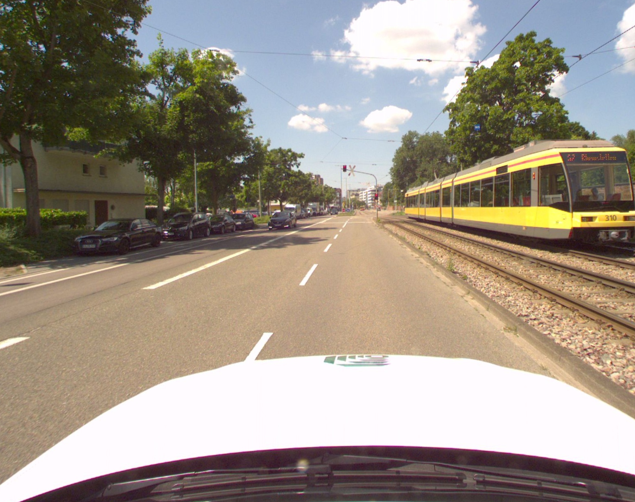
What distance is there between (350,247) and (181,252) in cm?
678

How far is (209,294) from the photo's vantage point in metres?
7.37

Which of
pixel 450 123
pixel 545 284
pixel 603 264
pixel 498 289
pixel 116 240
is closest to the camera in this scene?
pixel 498 289

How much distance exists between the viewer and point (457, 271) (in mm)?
8733

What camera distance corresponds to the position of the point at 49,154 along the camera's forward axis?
91.2ft

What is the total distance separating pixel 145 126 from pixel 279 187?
33129 mm

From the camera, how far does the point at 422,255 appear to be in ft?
37.7

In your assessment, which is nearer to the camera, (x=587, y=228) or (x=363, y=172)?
(x=587, y=228)

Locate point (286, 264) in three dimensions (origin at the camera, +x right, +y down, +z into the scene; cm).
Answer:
(-80, 34, 1102)

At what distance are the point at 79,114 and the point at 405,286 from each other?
47.8 feet

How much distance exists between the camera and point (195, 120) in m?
26.7

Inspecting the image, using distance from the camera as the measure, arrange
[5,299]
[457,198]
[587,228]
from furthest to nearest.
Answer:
1. [457,198]
2. [587,228]
3. [5,299]

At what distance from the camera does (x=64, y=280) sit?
10.4m

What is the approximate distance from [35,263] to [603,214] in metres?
18.4

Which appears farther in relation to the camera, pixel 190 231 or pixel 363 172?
pixel 363 172

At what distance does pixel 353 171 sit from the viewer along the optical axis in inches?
1762

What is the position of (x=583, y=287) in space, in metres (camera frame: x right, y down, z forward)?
(4.97, 0.68, 7.11)

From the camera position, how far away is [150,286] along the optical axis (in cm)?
846

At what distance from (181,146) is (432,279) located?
24.7 m

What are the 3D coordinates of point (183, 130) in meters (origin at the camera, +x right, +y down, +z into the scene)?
(-8.93, -8.04, 26.83)

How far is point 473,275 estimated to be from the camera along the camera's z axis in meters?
8.41

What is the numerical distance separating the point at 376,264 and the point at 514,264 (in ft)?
11.8

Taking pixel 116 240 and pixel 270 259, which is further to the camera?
pixel 116 240
